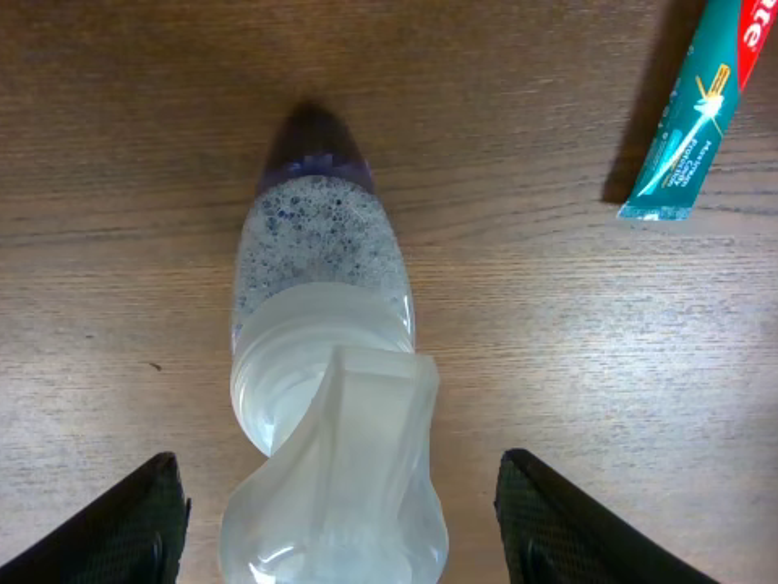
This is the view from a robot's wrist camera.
Q: After going 5.5 cm forward, am I still short of the toothpaste at [736, 23]?
A: Yes.
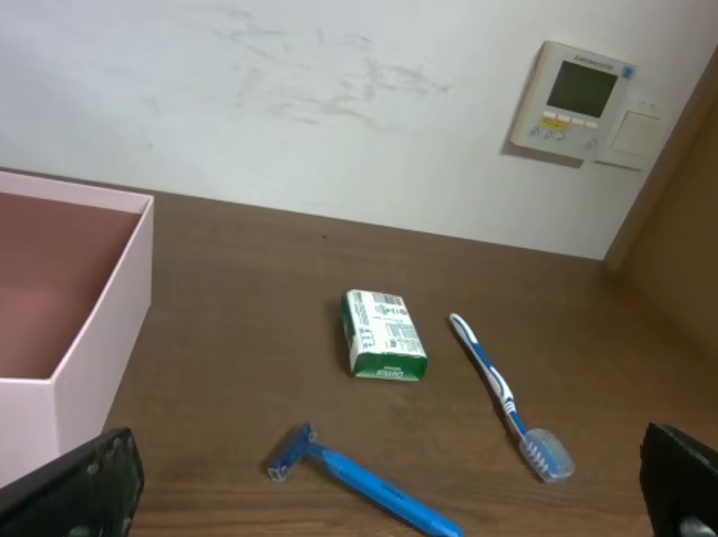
Q: After going 20 cm forward, am I still short of the blue handle at [438, 528]?
A: No.
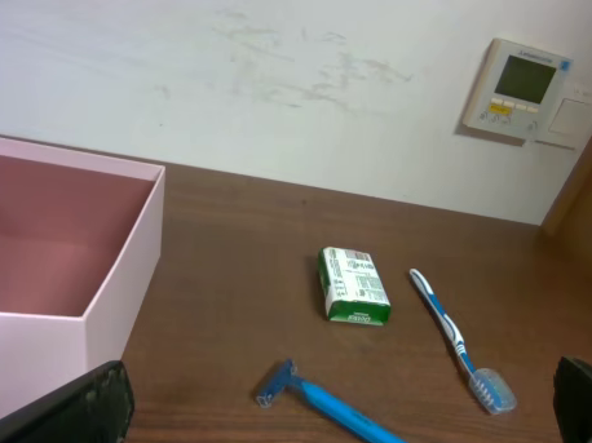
Q: After going 8 cm forward, am I still short of the blue handle at [323, 401]?
A: Yes.
